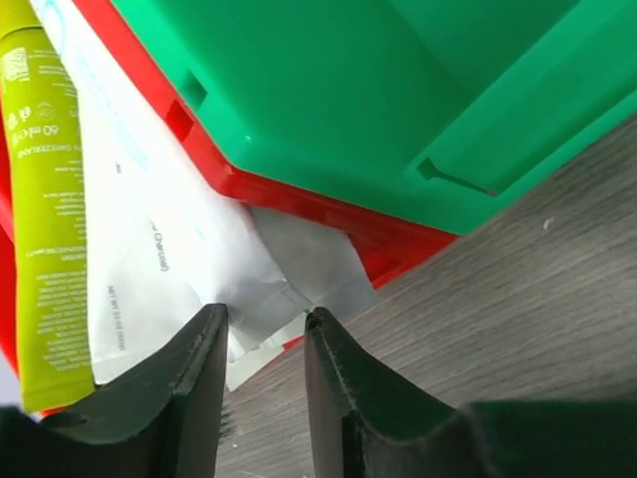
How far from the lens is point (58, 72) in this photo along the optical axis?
18.8 centimetres

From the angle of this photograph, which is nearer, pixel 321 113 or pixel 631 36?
pixel 631 36

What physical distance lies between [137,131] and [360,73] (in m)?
0.058

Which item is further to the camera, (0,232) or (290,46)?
(0,232)

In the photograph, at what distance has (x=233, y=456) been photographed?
0.332 metres

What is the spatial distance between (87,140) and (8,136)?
3.9cm

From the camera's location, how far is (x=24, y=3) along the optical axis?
19.0 centimetres

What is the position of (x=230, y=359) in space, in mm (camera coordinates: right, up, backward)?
(-25, -33, -151)

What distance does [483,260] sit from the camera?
176mm

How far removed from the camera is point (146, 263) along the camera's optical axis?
0.527 ft

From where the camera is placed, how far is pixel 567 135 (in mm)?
115

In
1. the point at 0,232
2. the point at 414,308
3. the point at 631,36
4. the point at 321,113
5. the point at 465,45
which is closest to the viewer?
the point at 631,36

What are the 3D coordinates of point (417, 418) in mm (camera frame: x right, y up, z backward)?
(13, -24, -76)

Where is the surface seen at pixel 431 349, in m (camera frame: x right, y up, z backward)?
(0.040, -0.040, -0.203)

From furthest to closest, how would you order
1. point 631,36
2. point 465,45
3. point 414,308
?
point 414,308, point 465,45, point 631,36

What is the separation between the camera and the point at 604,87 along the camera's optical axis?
106 millimetres

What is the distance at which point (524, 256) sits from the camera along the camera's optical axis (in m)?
0.168

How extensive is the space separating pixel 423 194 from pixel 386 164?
0.011 meters

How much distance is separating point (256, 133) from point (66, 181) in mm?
103

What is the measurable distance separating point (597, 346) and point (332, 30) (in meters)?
0.115

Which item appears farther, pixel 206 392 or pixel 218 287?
pixel 218 287

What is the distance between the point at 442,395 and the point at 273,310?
9.6 centimetres

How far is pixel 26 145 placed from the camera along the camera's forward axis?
7.13 inches
